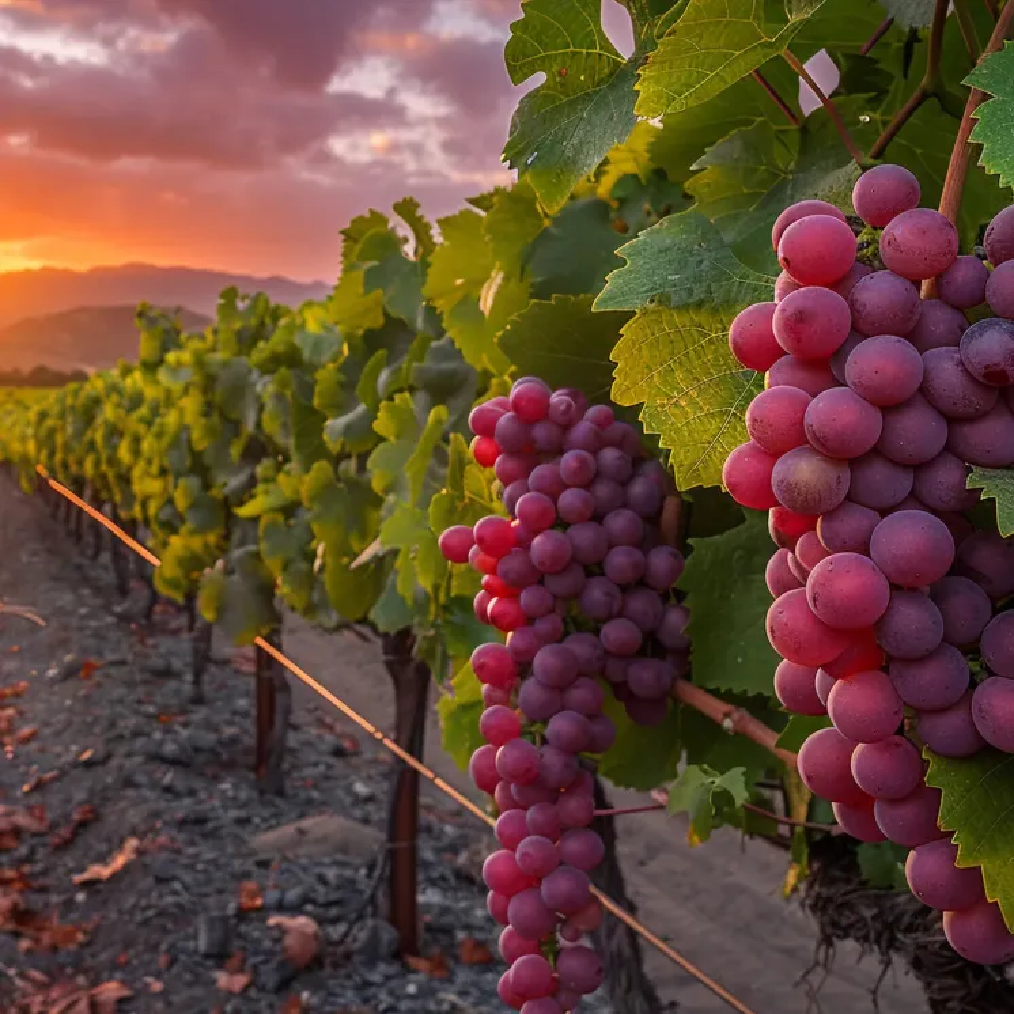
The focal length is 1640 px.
(1) What would a ruler say the grape cluster at pixel column 560, row 661 is, lengthwise (cm)?
Solution: 25.3 cm
(2) Can you tell how far the grape cluster at pixel column 560, row 661 is from the camera (cm)?
Solution: 65.8 cm
(3) How far away does the green leaf at pixel column 685, row 386 sit from the point where this was shot (cm)?
Solution: 45.0 cm
(4) need width of the grape cluster at pixel column 560, row 661
[cm]
Solution: 8.6 cm
(5) need width of the purple grape at pixel column 931, row 678
[cm]
Solution: 1.8 cm
(6) Width of the single grape at pixel column 912, row 548 please. [cm]
Solution: 2.1 cm
(7) In this picture, how far from the camera is the purple grape at pixel column 931, row 678 (cm)?
Solution: 40.1 cm
